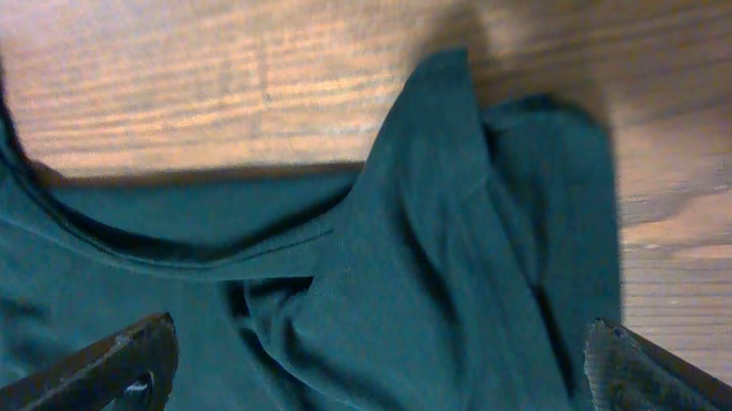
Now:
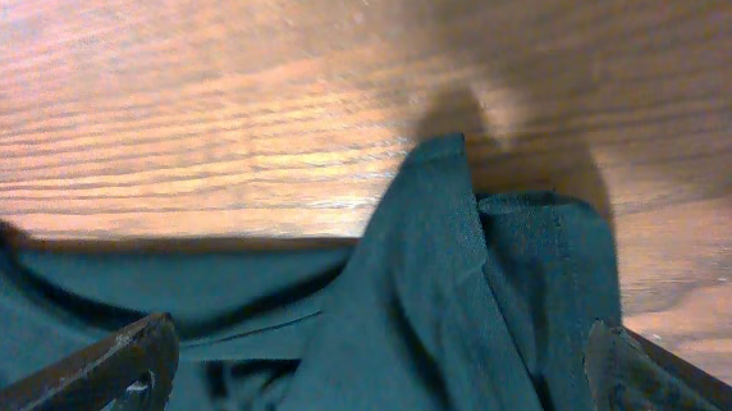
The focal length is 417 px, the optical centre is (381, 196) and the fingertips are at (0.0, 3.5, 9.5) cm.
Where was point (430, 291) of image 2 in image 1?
[436, 206]
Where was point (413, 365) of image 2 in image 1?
[420, 277]
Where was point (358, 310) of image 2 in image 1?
[367, 226]
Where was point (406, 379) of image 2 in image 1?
[413, 291]
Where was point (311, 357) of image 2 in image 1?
[323, 274]
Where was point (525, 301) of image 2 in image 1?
[526, 213]
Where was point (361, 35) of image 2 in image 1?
out of view
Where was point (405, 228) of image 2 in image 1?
[411, 144]
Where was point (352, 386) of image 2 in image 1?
[362, 298]
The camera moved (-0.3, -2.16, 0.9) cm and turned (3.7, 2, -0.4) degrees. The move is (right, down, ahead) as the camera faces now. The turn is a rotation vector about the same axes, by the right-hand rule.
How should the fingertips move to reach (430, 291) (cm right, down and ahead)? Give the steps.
Match in image 1: (436, 206)
Lens distortion: small
Without the rotation = (436, 206) rotated by (-3.7, -2, 0.4) degrees = (421, 233)
Parallax in y = 233 − 291 = -58 px
Pixels from centre = 233 − 196 = 37 px
Depth = (focal length × move down − pixels from centre × move ahead) ÷ parallax = (417 × (-2.16) − 37 × 0.9) ÷ (-58) = (-900.72 − 33.3) ÷ (-58) = -934.02 ÷ (-58) = 16.1 cm
Right of the camera = (x − centre x) × depth ÷ focal length = (430 − 381) × 16.1 ÷ 417 = 1.9 cm
Down from the camera = (y − centre y) × depth ÷ focal length = (291 − 196) × 16.1 ÷ 417 = 3.7 cm
Offset = (right, down, depth) − fingertips = (1.9, 3.7, 16.1) − (0.0, 3.5, 9.5) = (1.9, 0.2, 6.6) cm
Is that point where the fingertips would close? no
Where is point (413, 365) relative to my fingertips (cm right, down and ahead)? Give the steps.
Match in image 1: (420, 277)
Lens distortion: small
Without the rotation = (420, 277) rotated by (-3.7, -2, 0.4) degrees = (405, 305)
Parallax in y = 305 − 365 = -60 px
Pixels from centre = 305 − 196 = 109 px
Depth = (focal length × move down − pixels from centre × move ahead) ÷ parallax = (417 × (-2.16) − 109 × 0.9) ÷ (-60) = (-900.72 − 98.1) ÷ (-60) = -998.82 ÷ (-60) = 16.6 cm
Right of the camera = (x − centre x) × depth ÷ focal length = (413 − 381) × 16.6 ÷ 417 = 1.3 cm
Down from the camera = (y − centre y) × depth ÷ focal length = (365 − 196) × 16.6 ÷ 417 = 6.7 cm
Offset = (right, down, depth) − fingertips = (1.3, 6.7, 16.6) − (0.0, 3.5, 9.5) = (1.3, 3.2, 7.1) cm
Is that point where the fingertips would close? no
